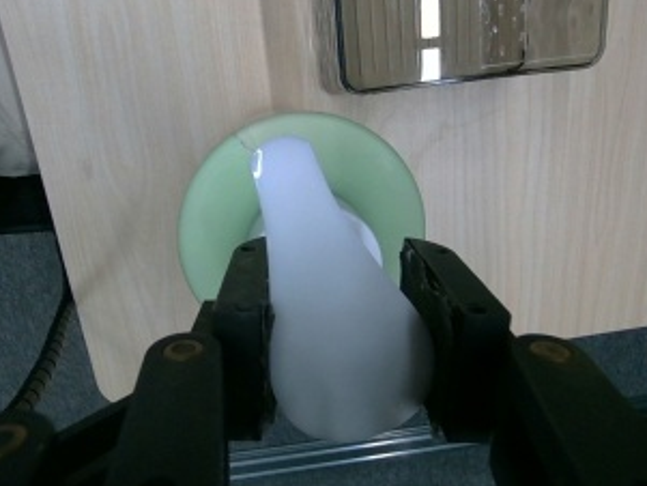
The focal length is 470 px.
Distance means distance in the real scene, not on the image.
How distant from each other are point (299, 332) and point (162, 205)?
279 millimetres

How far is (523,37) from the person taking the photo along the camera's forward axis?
34.3cm

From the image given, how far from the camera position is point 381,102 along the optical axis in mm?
341

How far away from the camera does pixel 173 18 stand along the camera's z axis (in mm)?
302

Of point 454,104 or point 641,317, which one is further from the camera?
point 641,317

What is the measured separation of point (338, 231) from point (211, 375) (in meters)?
0.052

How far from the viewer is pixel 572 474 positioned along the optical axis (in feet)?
0.169

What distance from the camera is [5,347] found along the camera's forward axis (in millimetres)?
972

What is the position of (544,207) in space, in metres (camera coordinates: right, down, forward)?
(0.178, -0.029, 0.386)

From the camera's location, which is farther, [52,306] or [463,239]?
[52,306]

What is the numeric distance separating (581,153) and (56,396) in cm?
112.7

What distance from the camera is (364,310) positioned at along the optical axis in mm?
86

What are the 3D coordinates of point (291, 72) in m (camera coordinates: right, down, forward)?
(-0.023, -0.119, 0.324)

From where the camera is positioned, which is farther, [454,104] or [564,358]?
[454,104]

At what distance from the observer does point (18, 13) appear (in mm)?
286

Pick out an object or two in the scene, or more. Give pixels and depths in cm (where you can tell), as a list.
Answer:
- green bottle shoulder [216,209]
- bin [473,39]: 34.1 cm

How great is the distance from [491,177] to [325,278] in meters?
0.314

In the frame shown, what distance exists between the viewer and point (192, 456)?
0.051 m
